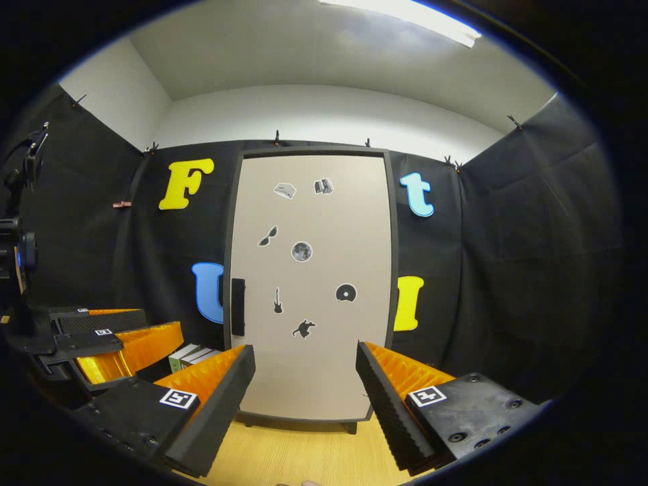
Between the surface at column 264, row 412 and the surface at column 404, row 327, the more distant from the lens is the surface at column 404, row 327.
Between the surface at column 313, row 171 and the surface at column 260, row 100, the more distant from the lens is the surface at column 260, row 100.
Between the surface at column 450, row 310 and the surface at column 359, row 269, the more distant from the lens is the surface at column 450, row 310.
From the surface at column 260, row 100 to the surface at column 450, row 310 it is 2.12 m.
